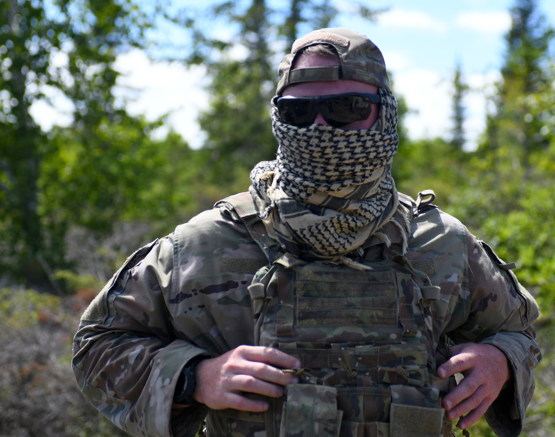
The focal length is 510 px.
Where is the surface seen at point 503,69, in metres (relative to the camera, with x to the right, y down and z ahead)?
(13.61, -8.96, 30.77)

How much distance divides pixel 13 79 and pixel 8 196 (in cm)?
222

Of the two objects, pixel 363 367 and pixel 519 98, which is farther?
pixel 519 98

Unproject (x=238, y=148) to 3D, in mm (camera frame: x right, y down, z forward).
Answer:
(-1414, -2502, 18375)

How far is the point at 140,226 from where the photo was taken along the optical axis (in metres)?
10.9

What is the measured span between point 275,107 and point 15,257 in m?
9.75

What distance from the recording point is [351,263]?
1.65 metres

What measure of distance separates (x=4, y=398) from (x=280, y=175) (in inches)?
152

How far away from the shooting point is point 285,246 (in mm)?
1680

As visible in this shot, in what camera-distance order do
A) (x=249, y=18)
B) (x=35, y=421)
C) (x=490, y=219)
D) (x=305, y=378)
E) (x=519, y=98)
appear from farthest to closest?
(x=249, y=18)
(x=519, y=98)
(x=490, y=219)
(x=35, y=421)
(x=305, y=378)

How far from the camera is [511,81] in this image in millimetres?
19984

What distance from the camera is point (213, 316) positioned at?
1695 millimetres

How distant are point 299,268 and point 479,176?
10.4m

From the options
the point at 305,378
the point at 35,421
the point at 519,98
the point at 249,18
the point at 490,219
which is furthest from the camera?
the point at 249,18

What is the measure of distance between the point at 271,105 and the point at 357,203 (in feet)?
1.56

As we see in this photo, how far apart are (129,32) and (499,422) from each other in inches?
388

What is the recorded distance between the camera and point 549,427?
400 cm

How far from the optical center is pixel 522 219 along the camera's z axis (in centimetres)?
520

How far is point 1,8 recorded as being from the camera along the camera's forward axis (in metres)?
8.67

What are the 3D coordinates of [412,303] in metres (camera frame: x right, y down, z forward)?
(0.43, 0.27, 1.63)

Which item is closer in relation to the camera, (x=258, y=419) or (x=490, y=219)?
(x=258, y=419)

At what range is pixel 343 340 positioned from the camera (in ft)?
5.16

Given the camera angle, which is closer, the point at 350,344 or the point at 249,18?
the point at 350,344
